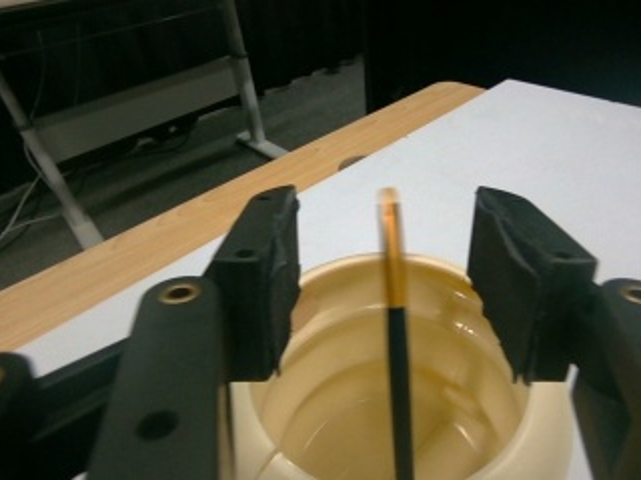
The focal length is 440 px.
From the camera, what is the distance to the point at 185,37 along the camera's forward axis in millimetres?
1714

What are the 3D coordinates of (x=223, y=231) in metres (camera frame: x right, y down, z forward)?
(-0.082, -0.008, 0.381)

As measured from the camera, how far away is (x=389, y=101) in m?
1.510

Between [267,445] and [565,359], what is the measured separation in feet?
0.229

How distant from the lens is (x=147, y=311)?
7.3 cm

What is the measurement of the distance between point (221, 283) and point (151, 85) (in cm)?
176.8

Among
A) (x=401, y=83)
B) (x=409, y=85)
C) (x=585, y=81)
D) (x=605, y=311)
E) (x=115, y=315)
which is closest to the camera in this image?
(x=605, y=311)

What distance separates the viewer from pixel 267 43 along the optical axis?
247.8 cm

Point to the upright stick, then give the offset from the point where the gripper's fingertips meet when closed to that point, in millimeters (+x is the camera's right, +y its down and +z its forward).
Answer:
(393,299), offset (5, 17, 30)

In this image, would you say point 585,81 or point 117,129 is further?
point 117,129

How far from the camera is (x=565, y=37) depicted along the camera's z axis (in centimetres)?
77.5

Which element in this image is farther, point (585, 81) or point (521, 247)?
point (585, 81)

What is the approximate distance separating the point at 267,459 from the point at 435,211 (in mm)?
268

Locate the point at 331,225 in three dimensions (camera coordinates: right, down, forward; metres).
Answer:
(0.009, -0.012, 0.340)

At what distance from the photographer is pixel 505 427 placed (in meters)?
0.157

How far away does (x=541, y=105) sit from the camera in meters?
0.471

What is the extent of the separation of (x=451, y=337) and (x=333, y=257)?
0.151 meters

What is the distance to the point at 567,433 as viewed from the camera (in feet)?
0.357
